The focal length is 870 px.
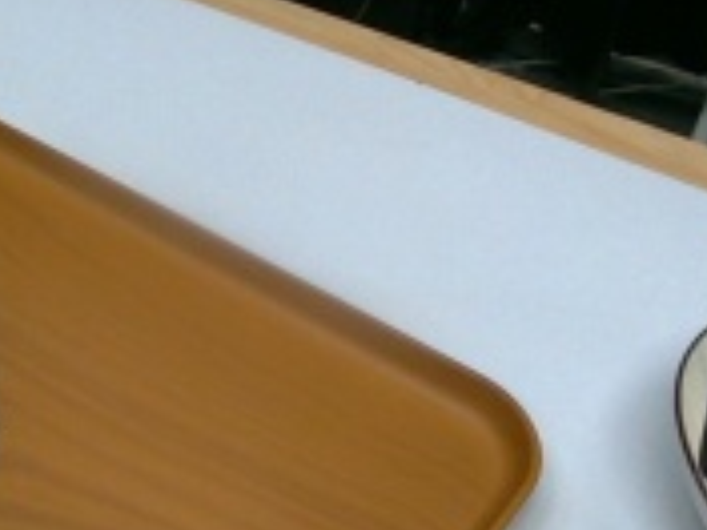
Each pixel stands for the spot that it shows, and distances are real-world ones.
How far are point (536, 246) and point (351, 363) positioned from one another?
0.404ft

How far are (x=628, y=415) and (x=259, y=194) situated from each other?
7.17 inches

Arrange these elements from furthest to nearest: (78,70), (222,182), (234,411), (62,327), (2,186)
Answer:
(78,70) → (222,182) → (2,186) → (62,327) → (234,411)

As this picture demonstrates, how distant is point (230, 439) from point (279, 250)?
0.110 m

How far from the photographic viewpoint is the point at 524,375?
1.049ft

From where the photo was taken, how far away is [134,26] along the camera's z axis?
53.8cm

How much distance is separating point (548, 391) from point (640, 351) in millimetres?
49

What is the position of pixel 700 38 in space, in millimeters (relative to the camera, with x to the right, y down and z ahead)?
(787, -518, 2102)

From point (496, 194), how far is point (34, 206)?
8.34 inches

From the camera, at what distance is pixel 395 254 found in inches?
14.57

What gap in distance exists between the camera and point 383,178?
421 millimetres

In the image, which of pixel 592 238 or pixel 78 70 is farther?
pixel 78 70

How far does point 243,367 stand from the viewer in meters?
0.296

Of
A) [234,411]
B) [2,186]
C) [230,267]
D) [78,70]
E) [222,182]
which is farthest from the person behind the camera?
[78,70]

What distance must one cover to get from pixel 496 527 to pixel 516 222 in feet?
0.607

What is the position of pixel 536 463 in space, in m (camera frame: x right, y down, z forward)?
(0.055, 0.061, 0.271)

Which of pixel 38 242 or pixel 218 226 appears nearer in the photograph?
pixel 38 242

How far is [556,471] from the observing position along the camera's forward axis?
0.930 ft

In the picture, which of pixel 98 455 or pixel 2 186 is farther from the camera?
pixel 2 186

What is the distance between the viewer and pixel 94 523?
0.775 feet

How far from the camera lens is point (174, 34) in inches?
21.03

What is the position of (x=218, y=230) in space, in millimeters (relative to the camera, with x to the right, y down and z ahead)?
(-58, -14, 367)

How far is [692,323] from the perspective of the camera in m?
0.359
